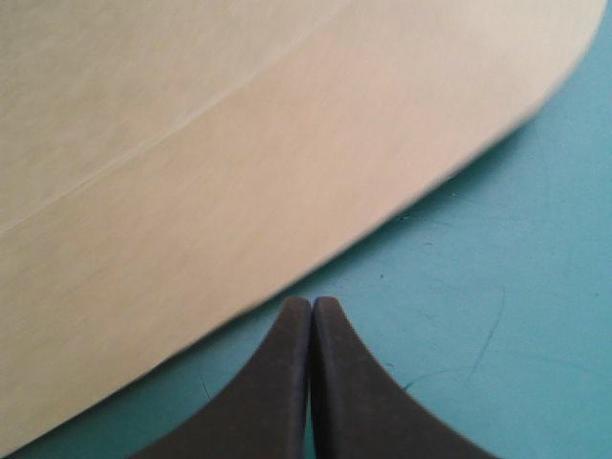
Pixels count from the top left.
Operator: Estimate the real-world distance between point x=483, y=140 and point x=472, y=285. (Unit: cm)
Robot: ~7.6 cm
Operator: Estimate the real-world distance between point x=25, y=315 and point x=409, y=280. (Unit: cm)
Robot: ~17.7 cm
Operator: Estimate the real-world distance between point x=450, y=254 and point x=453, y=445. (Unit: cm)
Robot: ~16.9 cm
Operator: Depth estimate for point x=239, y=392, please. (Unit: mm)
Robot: Point x=239, y=392 sits about 76 mm away.
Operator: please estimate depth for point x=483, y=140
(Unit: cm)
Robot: Roughly 24.3 cm from the viewpoint.
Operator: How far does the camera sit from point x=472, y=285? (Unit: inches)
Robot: Close to 8.6 in.
